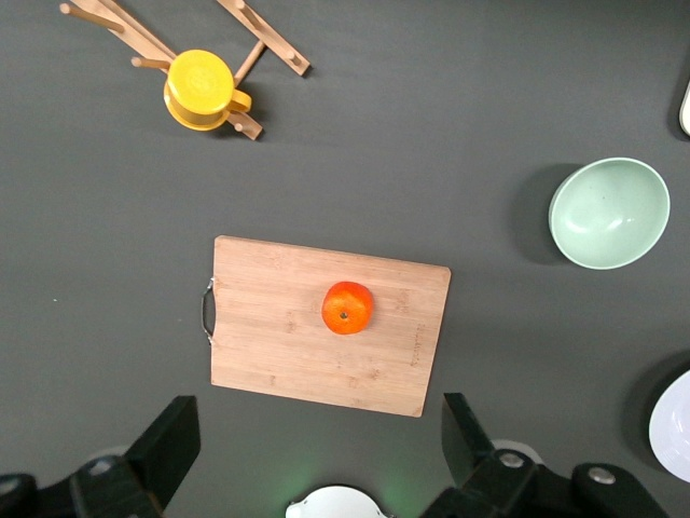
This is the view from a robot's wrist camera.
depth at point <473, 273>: 58.0 centimeters
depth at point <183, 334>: 64.3 centimeters
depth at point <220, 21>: 51.7 centimeters
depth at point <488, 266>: 57.5 centimeters
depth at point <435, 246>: 57.4 centimeters
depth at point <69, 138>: 57.4 centimeters
